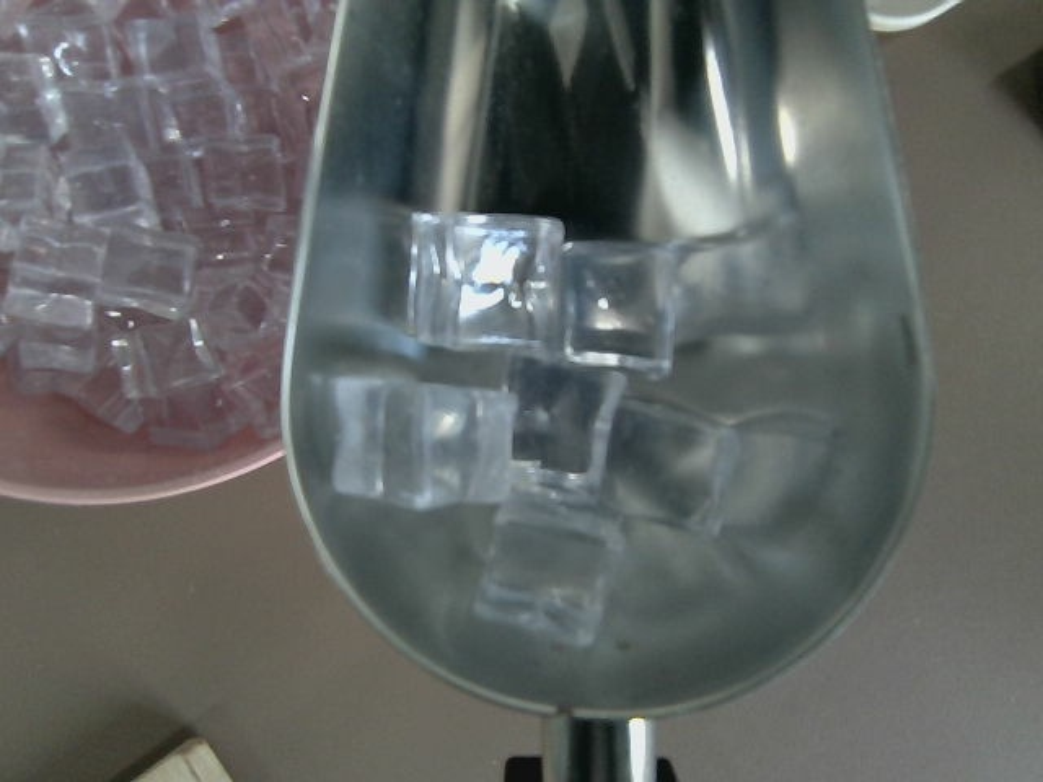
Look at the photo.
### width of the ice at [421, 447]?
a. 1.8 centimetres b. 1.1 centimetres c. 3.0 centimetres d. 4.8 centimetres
c

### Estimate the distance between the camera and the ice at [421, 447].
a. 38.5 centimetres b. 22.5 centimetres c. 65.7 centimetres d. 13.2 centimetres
d

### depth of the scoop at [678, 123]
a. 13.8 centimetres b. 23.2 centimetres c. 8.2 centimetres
a

